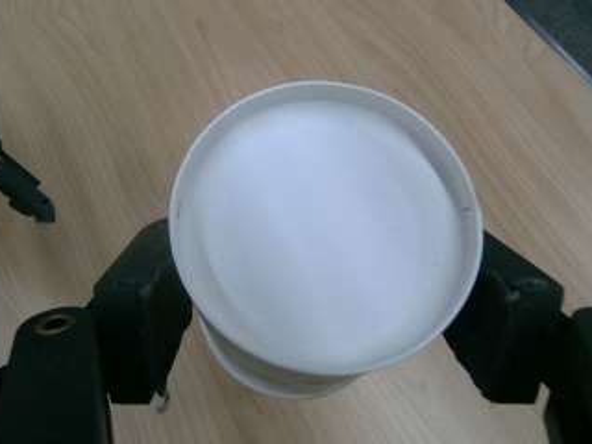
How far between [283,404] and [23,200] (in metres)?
0.188

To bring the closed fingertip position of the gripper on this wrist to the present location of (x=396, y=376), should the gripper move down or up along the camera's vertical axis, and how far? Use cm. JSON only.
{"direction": "down", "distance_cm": 9.1}

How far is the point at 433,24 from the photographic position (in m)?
0.354

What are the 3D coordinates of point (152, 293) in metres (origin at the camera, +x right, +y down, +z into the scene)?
(-0.025, 0.012, 0.068)

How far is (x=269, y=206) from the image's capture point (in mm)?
79

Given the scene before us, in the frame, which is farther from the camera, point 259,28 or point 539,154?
point 259,28

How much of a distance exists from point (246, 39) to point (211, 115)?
81mm

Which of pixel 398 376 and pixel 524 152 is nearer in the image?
pixel 398 376

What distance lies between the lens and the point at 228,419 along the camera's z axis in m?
0.243

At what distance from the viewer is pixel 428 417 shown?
248 mm

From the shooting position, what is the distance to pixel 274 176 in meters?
0.081

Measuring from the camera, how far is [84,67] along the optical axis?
32.9 cm

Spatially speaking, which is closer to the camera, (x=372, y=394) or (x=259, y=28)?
(x=372, y=394)

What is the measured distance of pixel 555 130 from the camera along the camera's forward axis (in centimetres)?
32.1

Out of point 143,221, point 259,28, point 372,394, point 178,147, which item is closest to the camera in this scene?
point 372,394

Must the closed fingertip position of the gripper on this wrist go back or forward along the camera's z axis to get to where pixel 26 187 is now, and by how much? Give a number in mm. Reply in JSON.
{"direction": "forward", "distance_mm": 87}

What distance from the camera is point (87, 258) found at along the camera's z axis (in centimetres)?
27.4

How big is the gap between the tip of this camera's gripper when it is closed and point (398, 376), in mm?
180

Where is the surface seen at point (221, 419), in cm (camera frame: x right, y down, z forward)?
(-4.6, 12.0, 24.3)

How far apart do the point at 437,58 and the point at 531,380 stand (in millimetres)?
323

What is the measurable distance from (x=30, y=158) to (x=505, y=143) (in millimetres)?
367

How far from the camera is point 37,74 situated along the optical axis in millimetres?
325

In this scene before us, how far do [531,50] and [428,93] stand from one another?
0.334 feet

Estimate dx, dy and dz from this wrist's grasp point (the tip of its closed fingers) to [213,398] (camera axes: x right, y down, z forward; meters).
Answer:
(-0.054, 0.103, 0.134)

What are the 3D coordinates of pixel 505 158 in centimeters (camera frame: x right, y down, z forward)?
(15.8, -4.8, 31.1)

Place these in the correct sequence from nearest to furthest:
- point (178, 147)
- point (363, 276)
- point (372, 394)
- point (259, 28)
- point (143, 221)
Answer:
point (363, 276), point (372, 394), point (143, 221), point (178, 147), point (259, 28)
